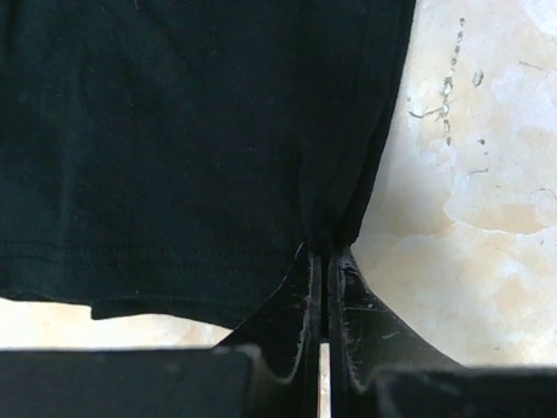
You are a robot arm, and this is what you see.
Question: Need the farther of the point at (126, 71) and the point at (535, 92) from the camera.
Answer: I'd go with the point at (126, 71).

Question: i need the depth for the point at (378, 291)
Measure in inches.
Answer: 5.9 inches or so.

Question: Is the point at (346, 332) set back farther from the camera than the point at (460, 196)? Reply YES or NO.
Answer: NO

